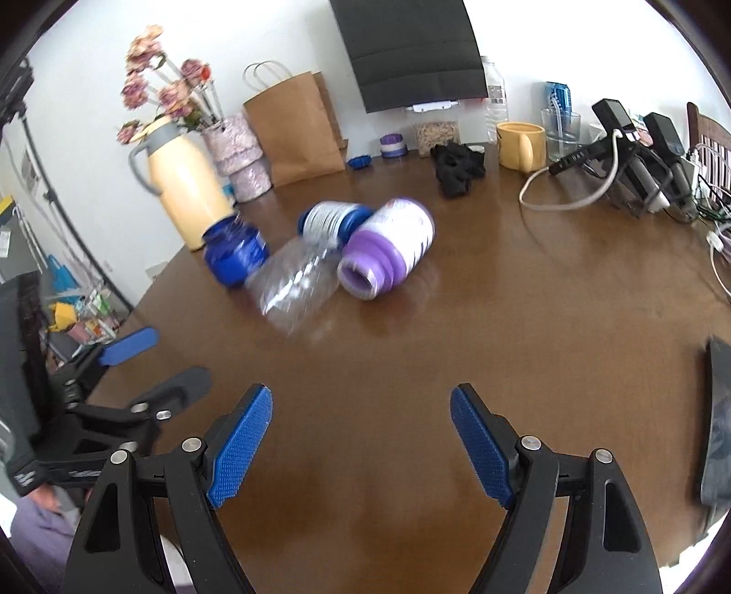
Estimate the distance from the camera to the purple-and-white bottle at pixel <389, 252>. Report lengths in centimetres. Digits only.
23.7
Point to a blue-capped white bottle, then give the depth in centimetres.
<332, 219>, 29.0cm
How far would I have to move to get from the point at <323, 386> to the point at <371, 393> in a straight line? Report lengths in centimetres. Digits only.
4.1
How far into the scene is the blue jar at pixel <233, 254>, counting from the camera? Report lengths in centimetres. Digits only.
33.3
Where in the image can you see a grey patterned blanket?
Not in the image
